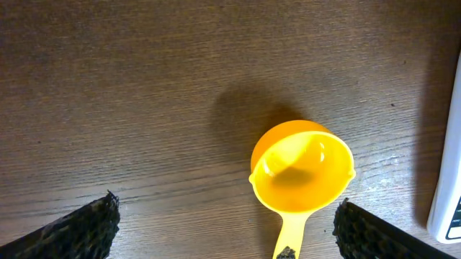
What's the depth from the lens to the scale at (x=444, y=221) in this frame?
~0.183 metres
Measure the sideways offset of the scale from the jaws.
0.169 metres right
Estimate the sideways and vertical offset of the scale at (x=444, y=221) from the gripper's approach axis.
0.169 metres right, then 0.074 metres down
